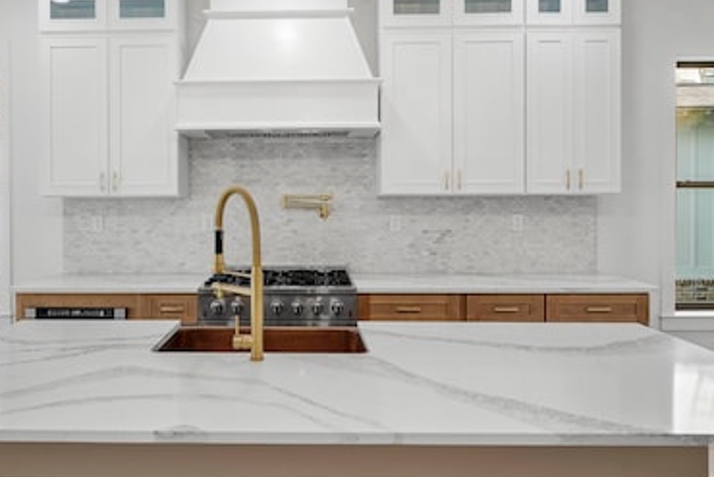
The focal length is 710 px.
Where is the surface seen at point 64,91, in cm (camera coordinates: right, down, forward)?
(-186, -93, 434)

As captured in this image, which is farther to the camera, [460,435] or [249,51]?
[249,51]

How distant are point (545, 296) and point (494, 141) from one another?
1.00 m

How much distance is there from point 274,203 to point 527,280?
1.72 m

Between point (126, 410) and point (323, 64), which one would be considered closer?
point (126, 410)

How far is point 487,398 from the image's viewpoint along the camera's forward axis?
1660mm

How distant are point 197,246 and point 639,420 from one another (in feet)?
12.2

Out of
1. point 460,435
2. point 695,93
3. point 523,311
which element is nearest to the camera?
point 460,435

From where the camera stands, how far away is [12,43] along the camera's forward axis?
4.71 meters

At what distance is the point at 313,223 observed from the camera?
4879mm

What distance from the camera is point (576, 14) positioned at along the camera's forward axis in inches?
177

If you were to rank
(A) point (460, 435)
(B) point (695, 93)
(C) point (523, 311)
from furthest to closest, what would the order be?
(B) point (695, 93)
(C) point (523, 311)
(A) point (460, 435)

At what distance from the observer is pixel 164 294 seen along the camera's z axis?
4.10 meters

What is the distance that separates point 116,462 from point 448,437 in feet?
2.46

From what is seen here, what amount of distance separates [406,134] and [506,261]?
1170 millimetres

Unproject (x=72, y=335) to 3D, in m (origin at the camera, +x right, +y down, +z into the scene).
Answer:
(-0.95, 0.32, 2.31)

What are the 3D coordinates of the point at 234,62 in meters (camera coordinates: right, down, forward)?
(-0.75, -1.07, 4.24)

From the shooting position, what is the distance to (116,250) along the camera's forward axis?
4815mm

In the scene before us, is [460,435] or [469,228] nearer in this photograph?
[460,435]

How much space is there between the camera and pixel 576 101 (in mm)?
4525

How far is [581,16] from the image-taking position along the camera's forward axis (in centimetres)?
449

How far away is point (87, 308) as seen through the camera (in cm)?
407

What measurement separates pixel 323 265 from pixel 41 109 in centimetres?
211
